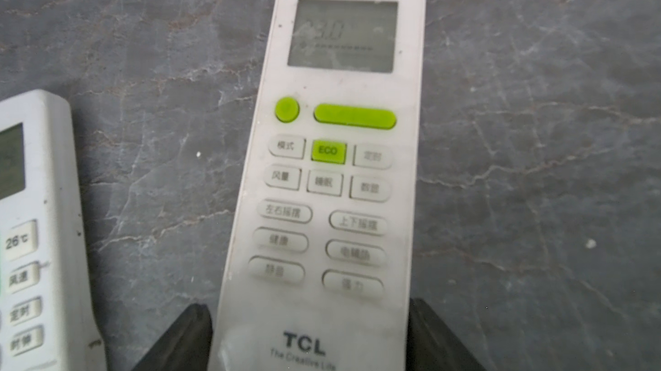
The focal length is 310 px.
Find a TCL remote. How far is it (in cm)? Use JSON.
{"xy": [327, 177], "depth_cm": 9.5}
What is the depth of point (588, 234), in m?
0.10
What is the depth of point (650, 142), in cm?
10.0
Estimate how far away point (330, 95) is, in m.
0.10
